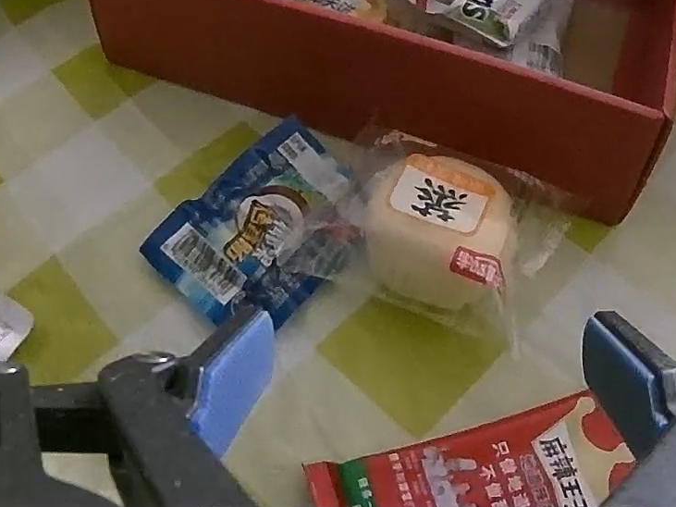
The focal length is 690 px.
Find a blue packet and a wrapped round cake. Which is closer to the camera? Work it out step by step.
Blue packet: at (254, 232), depth ≈ 26.9 cm
Wrapped round cake: at (442, 232), depth ≈ 24.3 cm
Compare the depths: 24.3 < 26.9
Closer: wrapped round cake
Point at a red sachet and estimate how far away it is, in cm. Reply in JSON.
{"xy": [474, 468], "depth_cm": 22.1}
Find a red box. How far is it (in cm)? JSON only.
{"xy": [382, 67], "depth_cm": 28.1}
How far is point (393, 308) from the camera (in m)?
0.270
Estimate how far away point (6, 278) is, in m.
0.257
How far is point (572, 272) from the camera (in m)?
0.286
